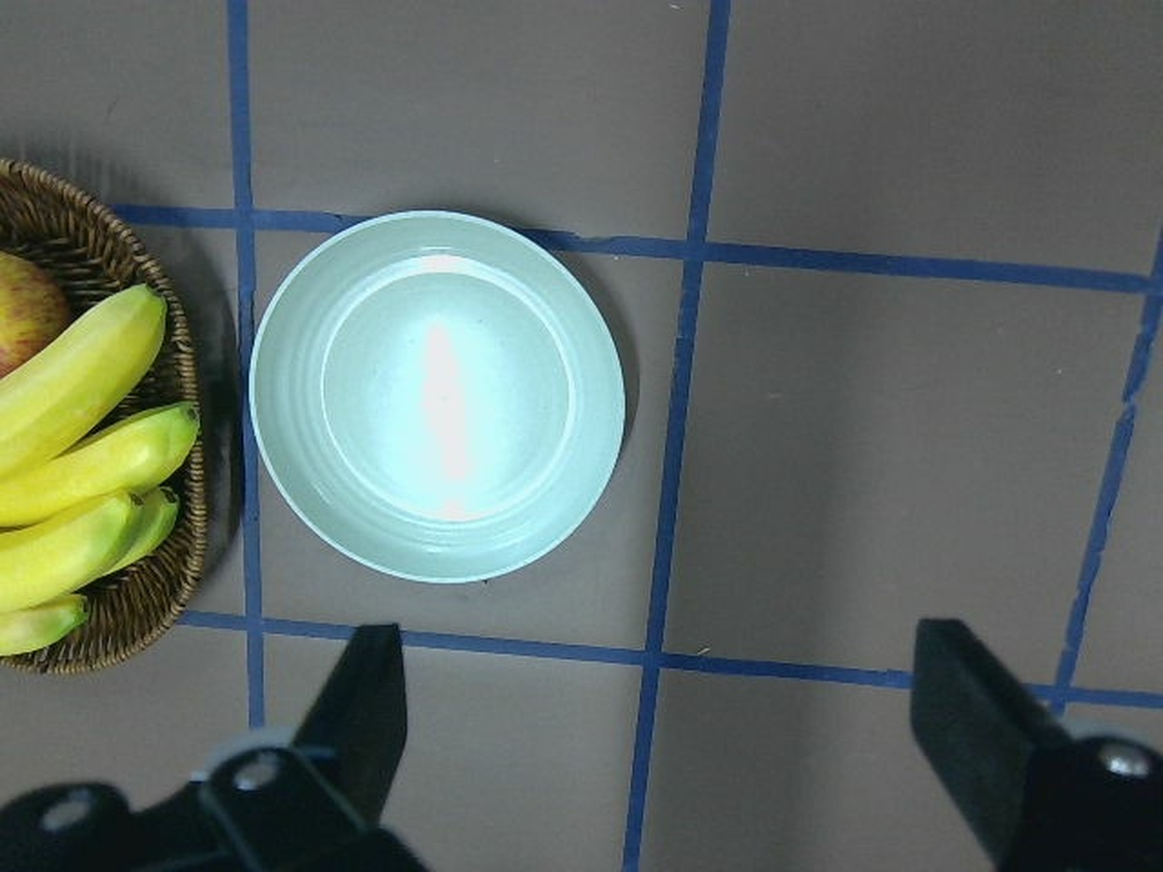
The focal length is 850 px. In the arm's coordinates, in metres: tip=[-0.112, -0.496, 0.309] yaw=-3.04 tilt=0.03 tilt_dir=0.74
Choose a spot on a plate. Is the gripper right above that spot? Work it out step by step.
Plate: pixel (438, 398)
Spot straight below the gripper: (643, 378)
Gap right in the image ≈ -0.110 m
Gap up in the image ≈ -0.009 m
Image right, in the arm's axes = (cos(yaw), sin(yaw)) = (cos(-3.04), sin(-3.04)) = (-0.995, -0.101)
Image up, in the arm's axes = (-sin(yaw), cos(yaw)) = (0.101, -0.995)
Move = gap right × image right + gap up × image up = -0.110 × (-0.995, -0.101) + (-0.009) × (0.101, -0.995) = (0.109, 0.020) m
Target = tip + move = (-0.112, -0.496) + (0.109, 0.020) = (-0.003, -0.476) m
Distance to move = √(0.109² + 0.020²) = 0.111 m
Lined up (within 0.02 m)? 0.111 ≥ 0.02, so no
